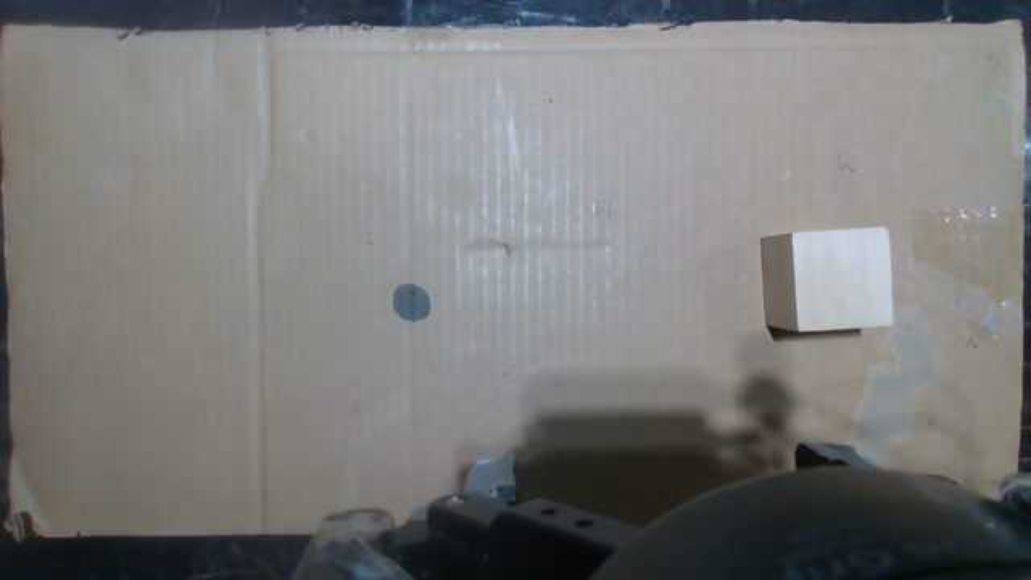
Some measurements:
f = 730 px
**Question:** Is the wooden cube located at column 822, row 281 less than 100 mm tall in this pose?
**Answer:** yes

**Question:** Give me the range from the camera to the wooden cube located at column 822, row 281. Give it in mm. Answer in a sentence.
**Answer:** The camera sees the wooden cube located at column 822, row 281 at a depth of 369 mm.

